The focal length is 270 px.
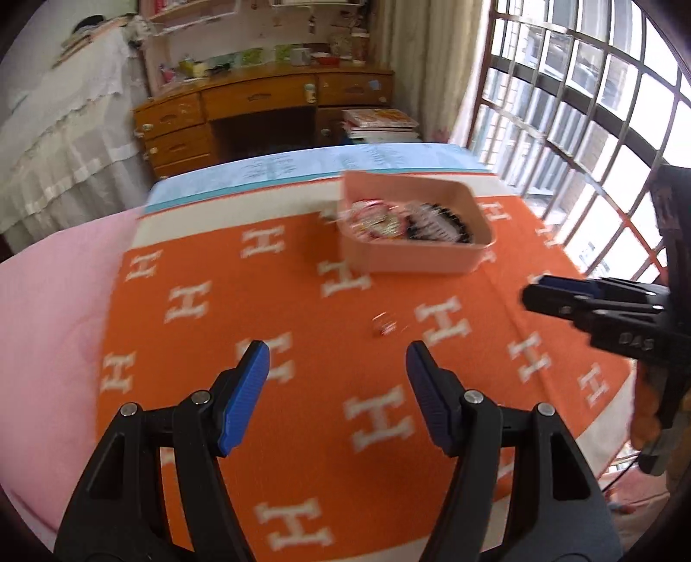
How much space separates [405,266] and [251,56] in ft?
5.302

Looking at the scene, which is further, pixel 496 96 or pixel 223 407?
pixel 496 96

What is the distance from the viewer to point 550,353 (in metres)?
0.214

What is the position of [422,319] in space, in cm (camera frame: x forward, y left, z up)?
(24.8, -8.2, -4.7)

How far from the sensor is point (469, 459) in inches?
1.93

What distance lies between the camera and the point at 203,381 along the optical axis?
0.662 ft

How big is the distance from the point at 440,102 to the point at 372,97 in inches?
16.81

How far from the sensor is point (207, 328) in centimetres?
23.6

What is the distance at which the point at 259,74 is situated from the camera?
85.5cm

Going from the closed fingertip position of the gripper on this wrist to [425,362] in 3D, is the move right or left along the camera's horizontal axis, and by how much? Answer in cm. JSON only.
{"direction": "right", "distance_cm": 3.5}

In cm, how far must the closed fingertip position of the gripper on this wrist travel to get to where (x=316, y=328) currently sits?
11.4

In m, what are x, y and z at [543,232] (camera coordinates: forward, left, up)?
(0.339, -0.338, 0.063)

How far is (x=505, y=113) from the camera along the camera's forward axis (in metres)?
0.678

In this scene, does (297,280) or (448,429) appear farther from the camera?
(297,280)

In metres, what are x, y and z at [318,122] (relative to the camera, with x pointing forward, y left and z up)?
(1.061, 0.091, 0.666)

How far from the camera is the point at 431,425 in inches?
3.10

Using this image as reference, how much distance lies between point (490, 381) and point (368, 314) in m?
0.138

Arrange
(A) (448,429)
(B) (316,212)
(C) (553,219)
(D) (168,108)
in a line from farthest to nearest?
(C) (553,219) → (D) (168,108) → (B) (316,212) → (A) (448,429)

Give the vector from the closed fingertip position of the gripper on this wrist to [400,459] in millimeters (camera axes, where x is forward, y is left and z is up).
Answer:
(36, -49, -114)

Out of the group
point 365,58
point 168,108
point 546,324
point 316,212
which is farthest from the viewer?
point 365,58

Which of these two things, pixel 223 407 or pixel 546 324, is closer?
pixel 223 407

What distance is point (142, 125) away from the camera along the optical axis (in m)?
0.818

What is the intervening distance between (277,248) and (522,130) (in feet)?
2.905

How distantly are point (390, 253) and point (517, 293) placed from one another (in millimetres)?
170

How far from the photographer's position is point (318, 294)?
0.265 metres

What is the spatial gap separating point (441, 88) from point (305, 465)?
0.957 metres

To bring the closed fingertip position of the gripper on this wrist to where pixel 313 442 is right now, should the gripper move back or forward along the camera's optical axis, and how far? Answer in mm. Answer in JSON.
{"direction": "forward", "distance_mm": 46}
